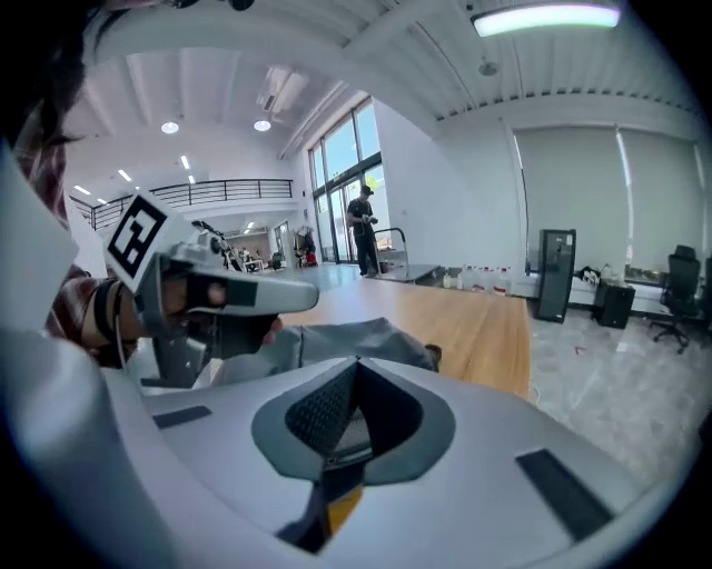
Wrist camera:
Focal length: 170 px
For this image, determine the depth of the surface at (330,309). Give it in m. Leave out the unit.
0.79
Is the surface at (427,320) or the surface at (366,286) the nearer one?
surface at (427,320)
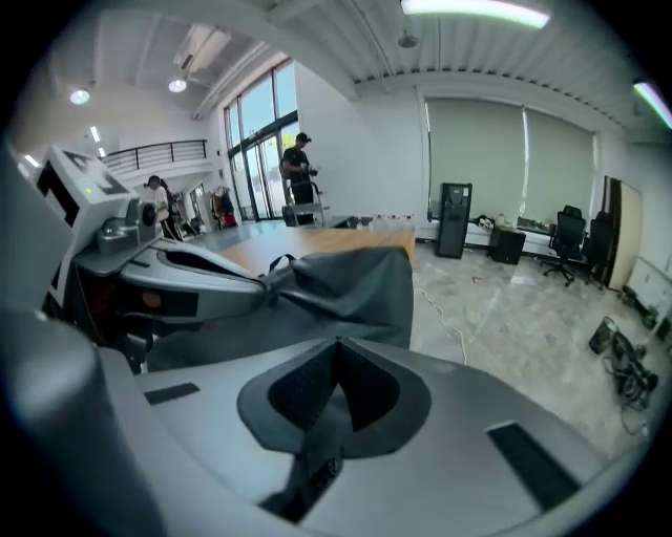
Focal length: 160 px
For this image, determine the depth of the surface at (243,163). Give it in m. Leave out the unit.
4.34
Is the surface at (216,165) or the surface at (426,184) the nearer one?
surface at (426,184)
